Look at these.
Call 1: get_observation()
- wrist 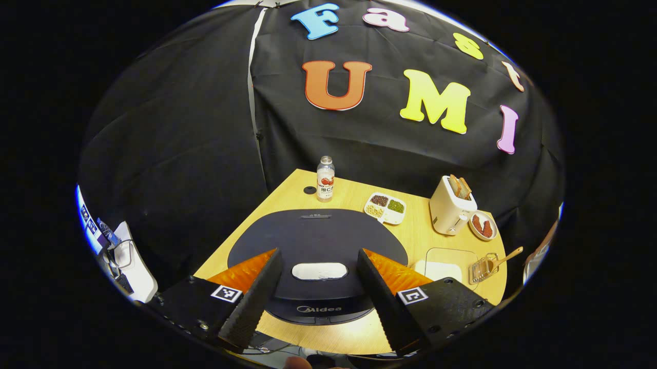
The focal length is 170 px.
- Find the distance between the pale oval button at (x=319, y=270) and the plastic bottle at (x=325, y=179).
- I get 42.6 cm.
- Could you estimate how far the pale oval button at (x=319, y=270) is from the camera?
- Somewhere near 13.7 cm.
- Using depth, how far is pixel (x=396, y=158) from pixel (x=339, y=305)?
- Looks like 72.3 cm.
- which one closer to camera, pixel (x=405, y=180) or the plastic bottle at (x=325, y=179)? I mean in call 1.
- The plastic bottle at (x=325, y=179) is the nearer one.
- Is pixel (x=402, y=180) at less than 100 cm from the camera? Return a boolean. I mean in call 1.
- true
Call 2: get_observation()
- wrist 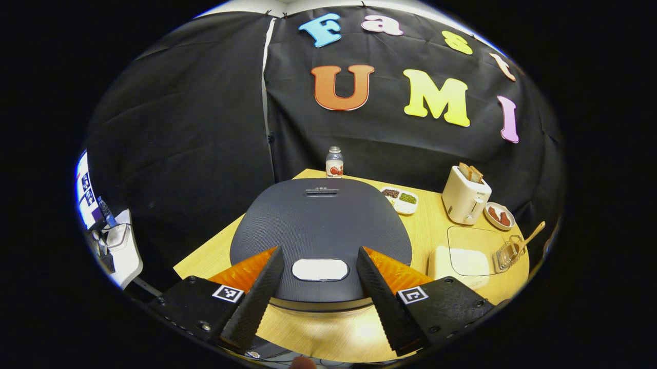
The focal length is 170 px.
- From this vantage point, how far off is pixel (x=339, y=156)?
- That's 54.0 cm.
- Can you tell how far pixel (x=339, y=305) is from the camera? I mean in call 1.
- Looks like 10.4 cm.
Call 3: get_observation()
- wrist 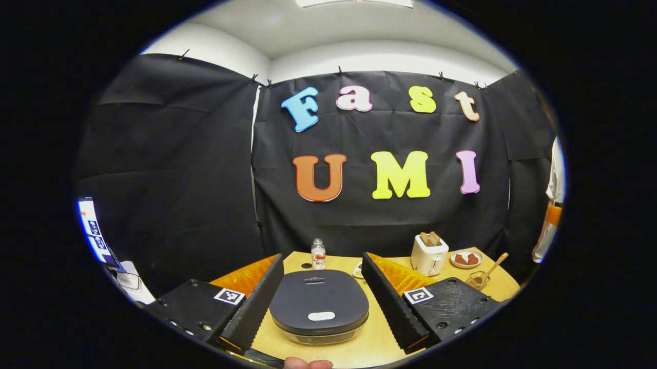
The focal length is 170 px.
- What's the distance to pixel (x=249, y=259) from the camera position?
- The camera is 87.4 cm from pixel (x=249, y=259).
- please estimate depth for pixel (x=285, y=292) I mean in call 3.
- Around 32.6 cm.
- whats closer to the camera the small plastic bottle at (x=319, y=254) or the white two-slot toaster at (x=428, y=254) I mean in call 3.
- The white two-slot toaster, it seems.
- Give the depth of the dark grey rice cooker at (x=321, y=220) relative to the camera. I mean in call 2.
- It's 18.9 cm away.
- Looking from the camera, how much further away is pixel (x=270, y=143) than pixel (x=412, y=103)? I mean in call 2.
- About 30.8 cm further away.
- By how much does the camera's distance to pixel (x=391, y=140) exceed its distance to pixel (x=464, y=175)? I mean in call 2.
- It's 28.6 cm farther away.
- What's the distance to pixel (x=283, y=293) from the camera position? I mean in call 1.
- 10.9 cm or so.
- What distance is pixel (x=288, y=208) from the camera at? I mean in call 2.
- It's roughly 20.6 cm from the lens.
